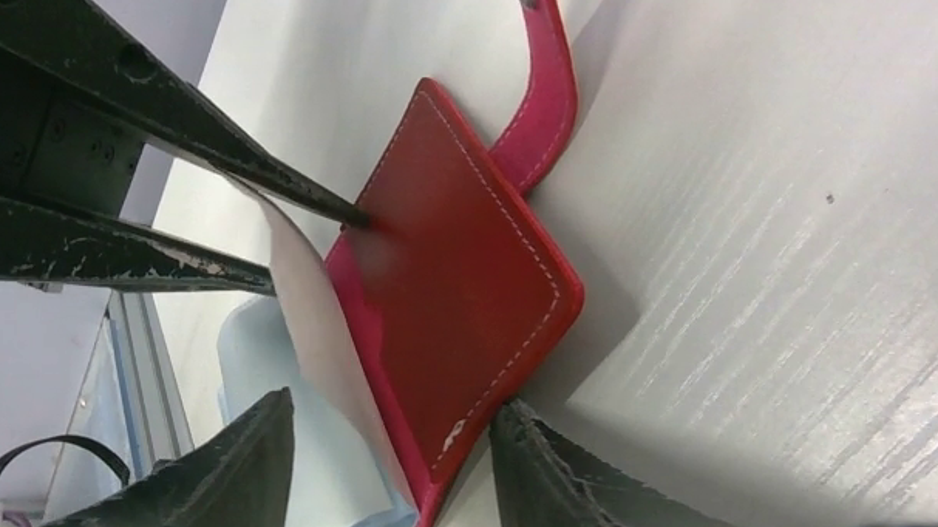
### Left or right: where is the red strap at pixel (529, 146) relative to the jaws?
Confirmed: right.

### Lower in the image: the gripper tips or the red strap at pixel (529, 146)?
In the image, the gripper tips appear lower than the red strap at pixel (529, 146).

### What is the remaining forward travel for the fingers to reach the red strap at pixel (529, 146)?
The red strap at pixel (529, 146) is 4.5 cm ahead.

